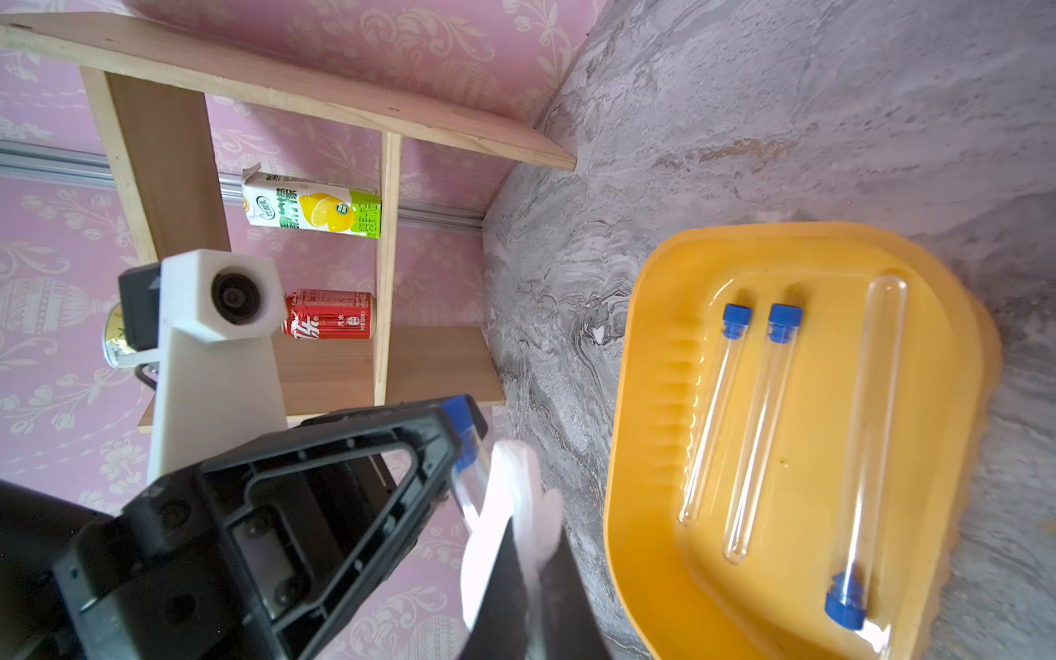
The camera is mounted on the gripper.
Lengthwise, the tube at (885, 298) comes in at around 162 mm.
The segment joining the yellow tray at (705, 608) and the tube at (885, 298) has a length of 213 mm.
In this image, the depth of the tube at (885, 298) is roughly 176 mm.
